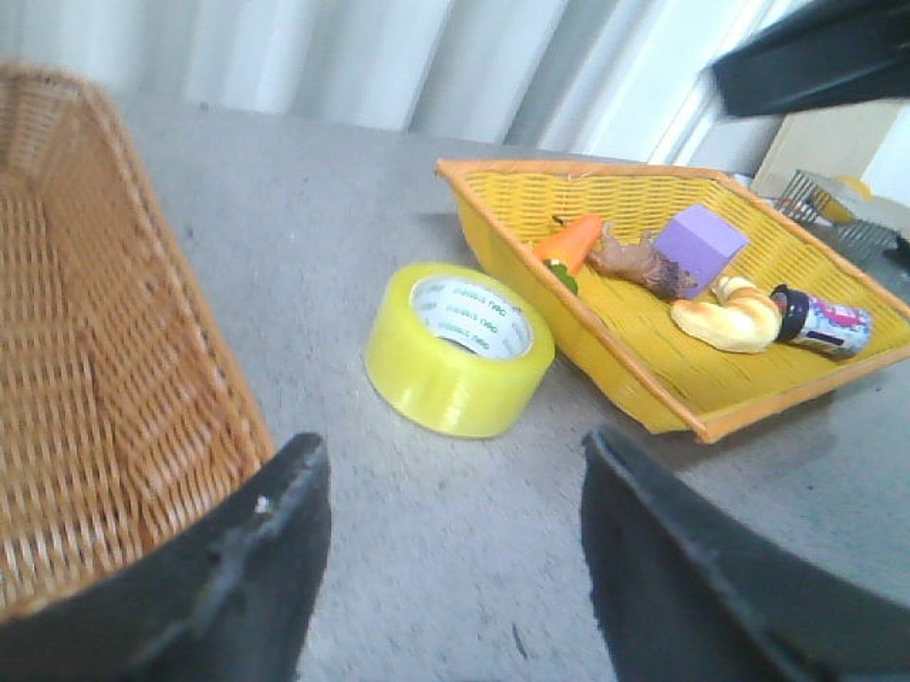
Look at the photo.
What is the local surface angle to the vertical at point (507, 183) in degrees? 26
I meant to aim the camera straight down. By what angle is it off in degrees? 53
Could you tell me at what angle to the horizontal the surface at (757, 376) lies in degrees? 3
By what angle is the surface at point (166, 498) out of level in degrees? 58
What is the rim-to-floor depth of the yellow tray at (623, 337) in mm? 64
